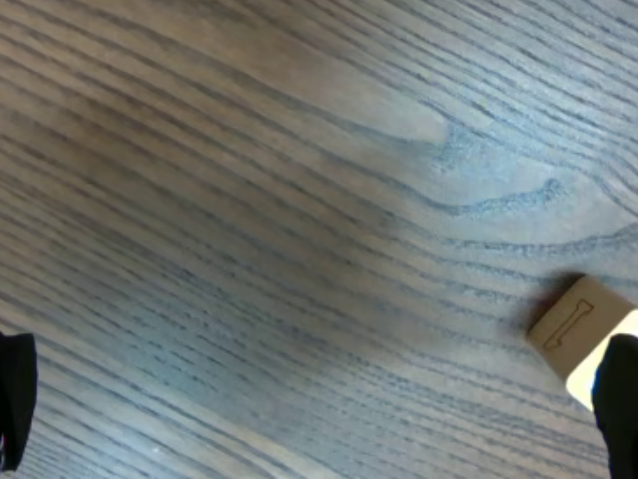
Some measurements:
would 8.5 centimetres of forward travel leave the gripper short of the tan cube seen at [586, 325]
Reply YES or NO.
NO
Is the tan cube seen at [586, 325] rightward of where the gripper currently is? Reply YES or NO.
YES
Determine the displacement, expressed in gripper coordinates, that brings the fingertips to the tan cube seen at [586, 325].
right 8.5 centimetres, down 4.0 centimetres, forward 5.5 centimetres
